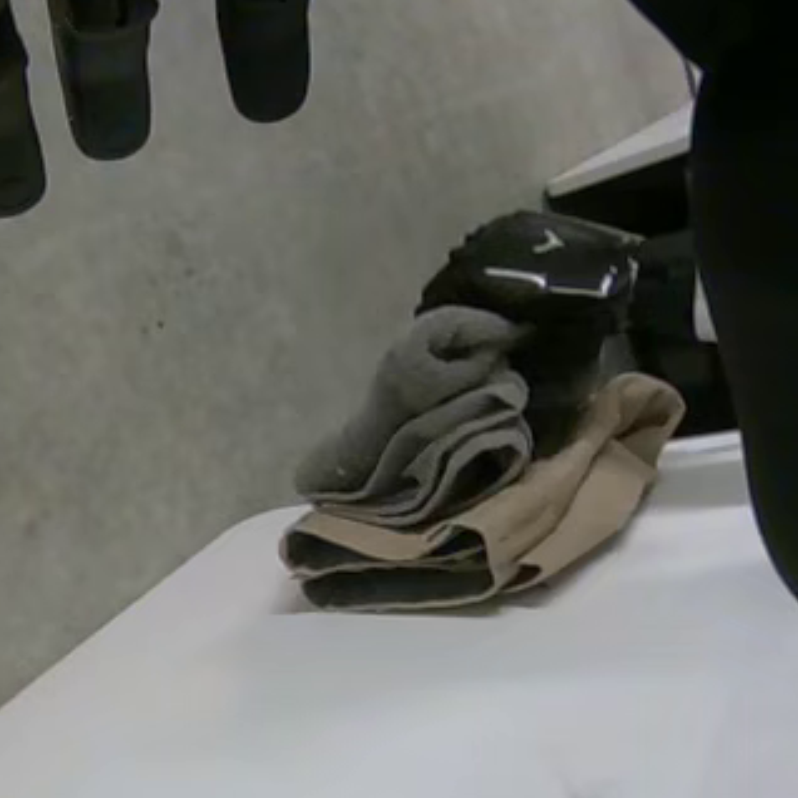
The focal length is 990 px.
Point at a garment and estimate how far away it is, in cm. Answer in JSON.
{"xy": [578, 495], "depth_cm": 57.9}
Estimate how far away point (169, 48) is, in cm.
100.6
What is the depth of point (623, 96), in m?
2.09
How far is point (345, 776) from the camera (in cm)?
48.0
